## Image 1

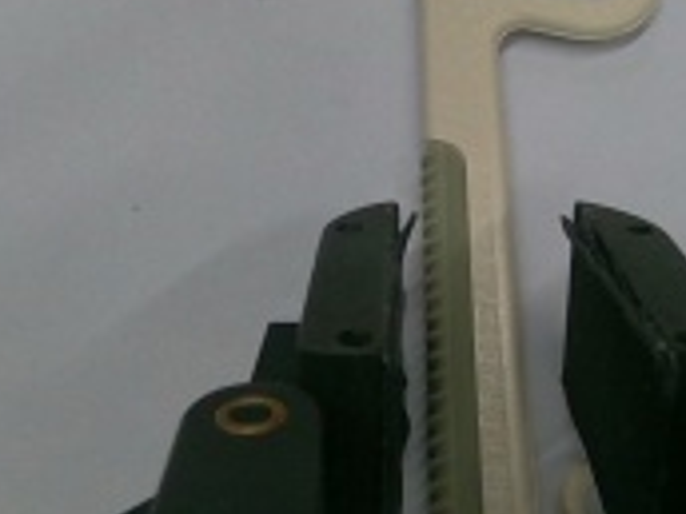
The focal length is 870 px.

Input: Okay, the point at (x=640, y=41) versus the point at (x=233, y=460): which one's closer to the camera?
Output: the point at (x=233, y=460)
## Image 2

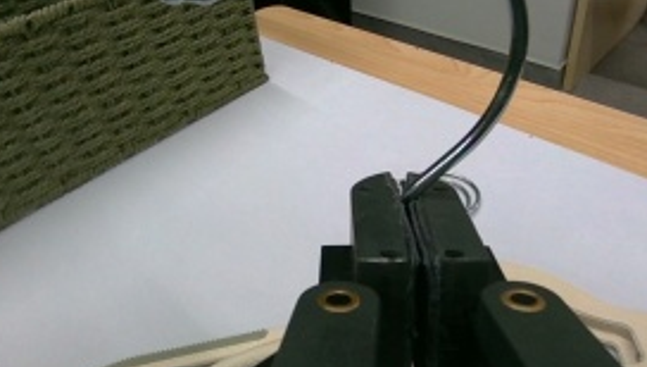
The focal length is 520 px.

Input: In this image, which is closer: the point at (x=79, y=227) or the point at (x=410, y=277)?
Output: the point at (x=410, y=277)
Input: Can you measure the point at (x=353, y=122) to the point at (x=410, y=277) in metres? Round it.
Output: approx. 0.33 m
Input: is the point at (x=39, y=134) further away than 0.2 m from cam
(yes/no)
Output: yes
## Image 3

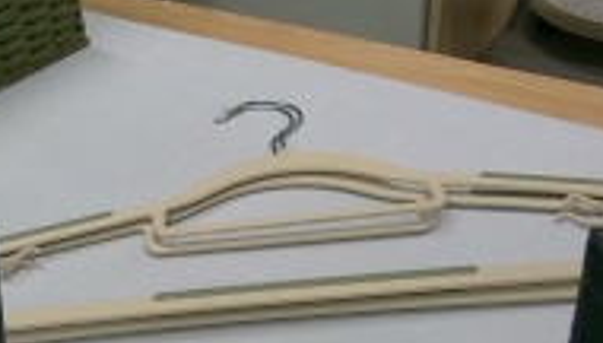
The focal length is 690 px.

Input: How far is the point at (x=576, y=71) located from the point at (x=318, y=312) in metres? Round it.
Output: approx. 1.71 m
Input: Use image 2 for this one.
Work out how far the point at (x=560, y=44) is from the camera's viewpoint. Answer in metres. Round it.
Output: approx. 1.38 m
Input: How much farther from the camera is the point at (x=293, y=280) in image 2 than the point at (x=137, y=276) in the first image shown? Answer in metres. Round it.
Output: 0.17 m
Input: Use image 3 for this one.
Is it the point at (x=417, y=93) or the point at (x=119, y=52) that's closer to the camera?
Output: the point at (x=417, y=93)
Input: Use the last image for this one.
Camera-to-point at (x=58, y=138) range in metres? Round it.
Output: approx. 0.46 m
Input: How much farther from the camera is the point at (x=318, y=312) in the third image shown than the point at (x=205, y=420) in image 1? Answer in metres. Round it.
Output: 0.24 m
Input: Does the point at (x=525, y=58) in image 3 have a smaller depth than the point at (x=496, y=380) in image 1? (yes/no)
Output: no
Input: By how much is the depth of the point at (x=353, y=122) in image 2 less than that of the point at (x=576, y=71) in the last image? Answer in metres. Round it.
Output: 1.45 m
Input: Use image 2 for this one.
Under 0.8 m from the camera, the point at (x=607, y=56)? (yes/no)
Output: no
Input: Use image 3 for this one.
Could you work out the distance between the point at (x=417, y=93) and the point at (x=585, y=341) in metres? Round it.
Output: approx. 0.40 m
